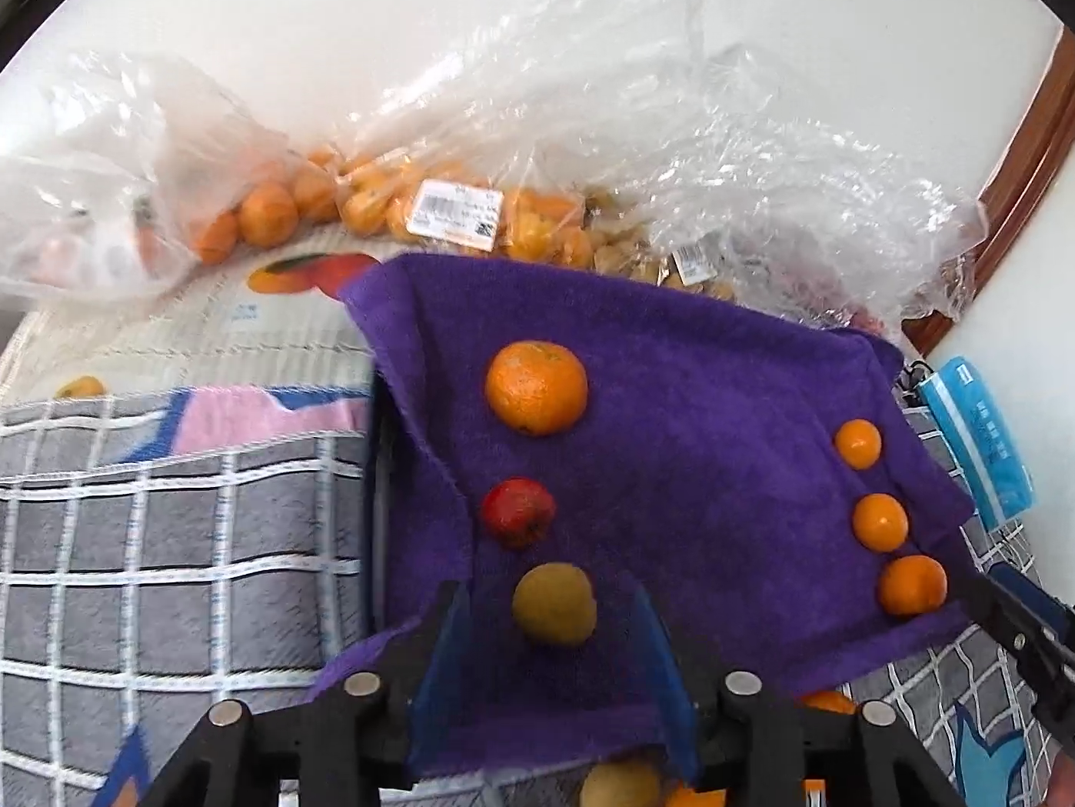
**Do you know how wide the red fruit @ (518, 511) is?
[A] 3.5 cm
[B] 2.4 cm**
[B] 2.4 cm

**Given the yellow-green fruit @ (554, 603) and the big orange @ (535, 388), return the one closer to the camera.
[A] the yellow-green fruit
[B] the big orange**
[A] the yellow-green fruit

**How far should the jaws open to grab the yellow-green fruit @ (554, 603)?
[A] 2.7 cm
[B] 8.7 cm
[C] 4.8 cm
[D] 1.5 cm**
[A] 2.7 cm

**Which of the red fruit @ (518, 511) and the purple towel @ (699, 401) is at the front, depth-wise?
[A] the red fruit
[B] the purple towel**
[A] the red fruit

